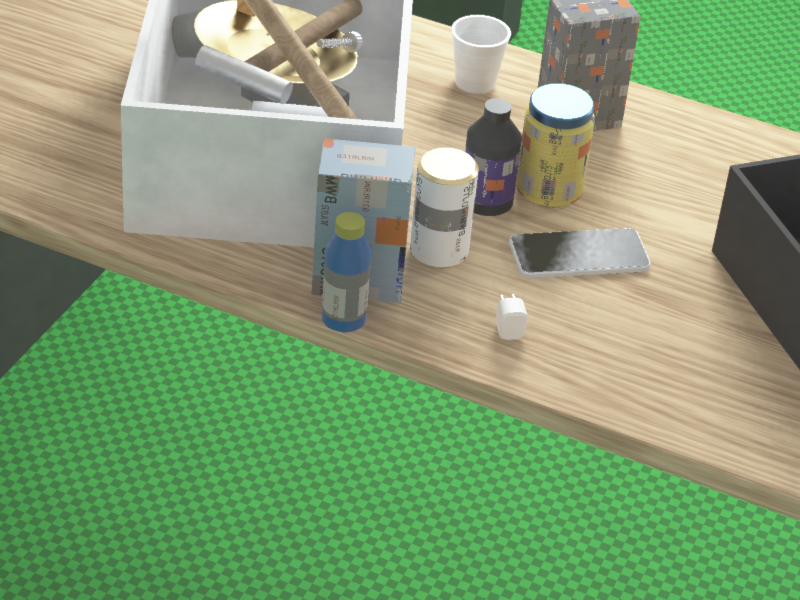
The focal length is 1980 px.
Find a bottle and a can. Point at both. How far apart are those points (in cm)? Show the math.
Bottle: pixel (494, 157), depth ≈ 222.6 cm
Can: pixel (443, 207), depth ≈ 214.0 cm
Offset in the image plane ≈ 8.4 cm
Depth offset = 222.6 − 214.0 = 8.6 cm
Straight-line distance = √(offset in the image plane² + depth offset²) = √(8.4² + 8.6²) = 12.0 cm
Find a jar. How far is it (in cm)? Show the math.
Location: (555, 145)
Edge pixels: (545, 206), (564, 85)
Size in the image = √((564 − 545)² + (206 − 85)²) = 122 px
Actual size ≈ 14.0 cm
Distance = focal length × actual size ÷ size in the image = 1980 × 14.0 ÷ 122 = 227.2 cm
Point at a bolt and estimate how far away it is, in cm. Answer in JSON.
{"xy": [344, 42], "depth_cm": 231.3}
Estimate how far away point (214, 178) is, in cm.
215.7
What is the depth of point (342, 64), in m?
2.317
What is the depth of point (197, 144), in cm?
212.9
